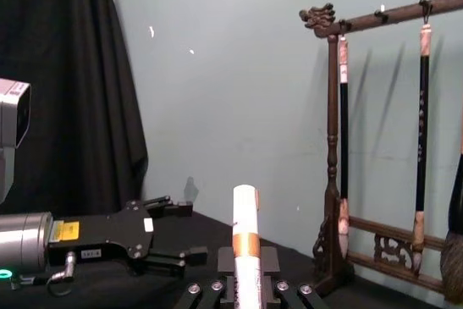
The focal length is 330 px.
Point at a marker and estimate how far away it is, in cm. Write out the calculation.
Pixel: (245, 240)
Endpoints: (235, 254), (260, 254)
Size in pixels = 260 - 235 = 25 px
Actual size ~ 1.2 cm
Distance from the camera = focal length * actual size / size in pixels = 330 * 1.2 / 25 = 15.8 cm
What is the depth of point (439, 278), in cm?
37.2
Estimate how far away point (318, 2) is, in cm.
47.7
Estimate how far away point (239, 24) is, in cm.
60.8
